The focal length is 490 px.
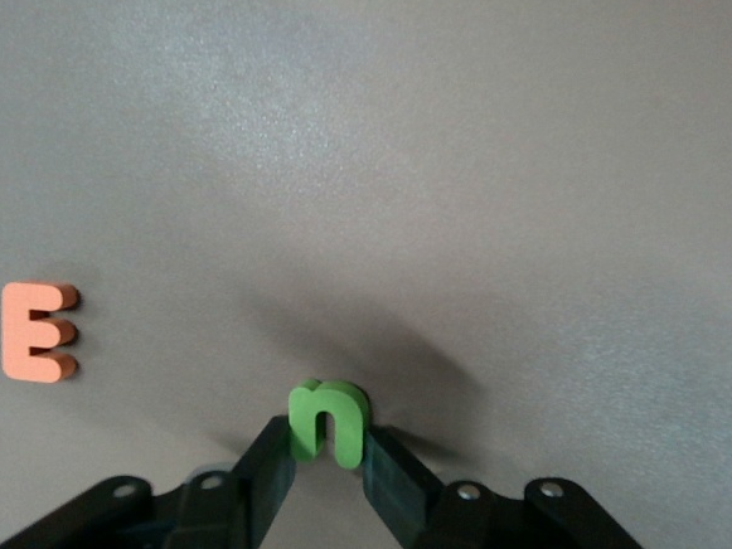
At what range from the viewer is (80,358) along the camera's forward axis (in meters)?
0.157

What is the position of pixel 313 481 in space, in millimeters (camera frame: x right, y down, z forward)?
(-17, 66, 155)

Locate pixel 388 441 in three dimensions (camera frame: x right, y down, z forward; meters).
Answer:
(0.007, 0.049, 0.142)

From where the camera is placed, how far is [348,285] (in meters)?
0.148

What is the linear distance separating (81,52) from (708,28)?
180mm

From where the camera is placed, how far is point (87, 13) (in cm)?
14.6

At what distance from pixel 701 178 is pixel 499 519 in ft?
0.352

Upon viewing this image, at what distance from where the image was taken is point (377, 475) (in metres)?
0.132

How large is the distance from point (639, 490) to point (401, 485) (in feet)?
0.260

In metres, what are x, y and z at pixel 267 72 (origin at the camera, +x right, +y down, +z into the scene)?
(-0.029, -0.060, 0.143)

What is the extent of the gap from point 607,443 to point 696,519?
3.5 cm

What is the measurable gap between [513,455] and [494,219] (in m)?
0.072

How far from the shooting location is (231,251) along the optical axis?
0.150 metres

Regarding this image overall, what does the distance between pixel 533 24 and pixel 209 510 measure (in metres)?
0.146

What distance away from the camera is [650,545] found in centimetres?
14.8

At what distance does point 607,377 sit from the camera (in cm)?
14.4

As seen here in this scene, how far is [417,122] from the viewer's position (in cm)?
14.1

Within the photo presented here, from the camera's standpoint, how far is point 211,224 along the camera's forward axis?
0.149m
